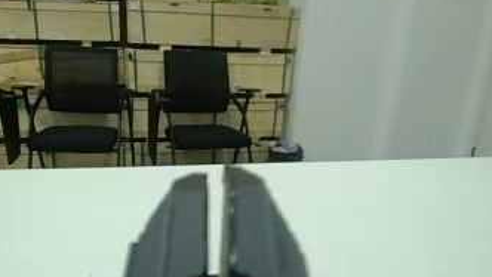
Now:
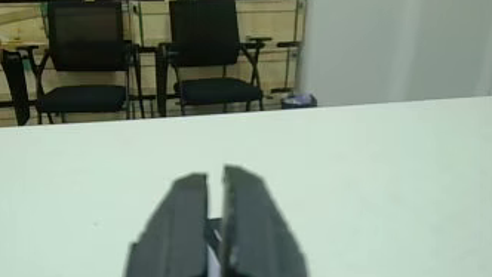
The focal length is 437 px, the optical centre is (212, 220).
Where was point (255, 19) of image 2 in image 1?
[245, 72]
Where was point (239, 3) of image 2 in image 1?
[230, 56]
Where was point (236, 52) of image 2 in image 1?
[226, 101]
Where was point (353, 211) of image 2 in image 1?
[344, 268]
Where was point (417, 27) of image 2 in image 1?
[398, 85]
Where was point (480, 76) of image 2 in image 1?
[459, 134]
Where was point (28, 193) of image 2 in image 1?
[20, 238]
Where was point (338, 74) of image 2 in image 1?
[324, 126]
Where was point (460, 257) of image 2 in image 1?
out of view
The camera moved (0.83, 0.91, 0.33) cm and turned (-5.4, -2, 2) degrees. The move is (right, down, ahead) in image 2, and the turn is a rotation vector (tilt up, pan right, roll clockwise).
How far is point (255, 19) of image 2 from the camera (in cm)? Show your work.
Match in image 1: (245, 72)
Lens distortion: small
Without the rotation = (245, 72) rotated by (5.4, 2, -2) degrees = (256, 22)
Disparity in y = 22 - 19 = 3 px, too small to triangulate
Depth ≈ 262.5 cm
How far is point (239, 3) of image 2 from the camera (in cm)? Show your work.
Match in image 1: (230, 56)
Lens distortion: small
Without the rotation = (230, 56) rotated by (5.4, 2, -2) degrees = (240, 6)
Disparity in y = 6 - 3 = 3 px, too small to triangulate
Depth ≈ 257.3 cm
